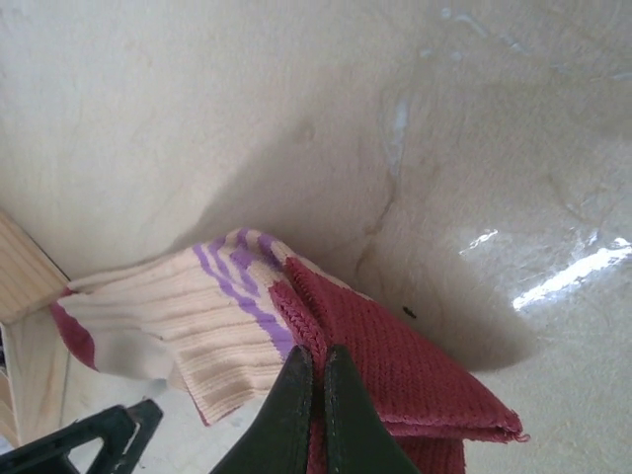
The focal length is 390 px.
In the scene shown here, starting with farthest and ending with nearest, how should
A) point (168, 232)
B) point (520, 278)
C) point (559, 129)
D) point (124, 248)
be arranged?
point (124, 248), point (168, 232), point (520, 278), point (559, 129)

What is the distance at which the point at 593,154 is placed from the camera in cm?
9.0

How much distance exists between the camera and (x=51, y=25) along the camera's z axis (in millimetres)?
172

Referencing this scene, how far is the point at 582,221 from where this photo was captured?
0.319 feet

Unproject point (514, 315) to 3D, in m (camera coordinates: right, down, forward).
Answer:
(0.061, 0.025, 0.118)

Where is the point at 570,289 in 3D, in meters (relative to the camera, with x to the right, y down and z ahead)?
(0.071, 0.015, 0.106)

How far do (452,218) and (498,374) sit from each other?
0.191 ft

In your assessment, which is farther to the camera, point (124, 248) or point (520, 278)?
point (124, 248)

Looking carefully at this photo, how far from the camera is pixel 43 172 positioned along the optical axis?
0.239 meters

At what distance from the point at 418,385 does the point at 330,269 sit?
57 mm

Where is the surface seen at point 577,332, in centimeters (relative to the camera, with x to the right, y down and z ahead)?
(7.5, 2.8, 11.0)

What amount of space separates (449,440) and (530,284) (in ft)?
0.164

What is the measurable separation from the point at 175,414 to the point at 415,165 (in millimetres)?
283

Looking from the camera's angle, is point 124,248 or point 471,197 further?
point 124,248

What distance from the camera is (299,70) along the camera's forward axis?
12.0 centimetres

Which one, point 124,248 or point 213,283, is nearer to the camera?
point 213,283

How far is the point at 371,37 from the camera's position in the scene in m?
0.104

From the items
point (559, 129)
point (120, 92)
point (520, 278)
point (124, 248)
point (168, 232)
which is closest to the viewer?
point (559, 129)

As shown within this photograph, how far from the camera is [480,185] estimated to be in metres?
0.106

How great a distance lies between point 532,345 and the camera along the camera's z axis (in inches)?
4.70

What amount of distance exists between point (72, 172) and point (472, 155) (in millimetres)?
215

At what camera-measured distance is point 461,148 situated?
105 millimetres

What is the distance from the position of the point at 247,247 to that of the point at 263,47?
0.071 m
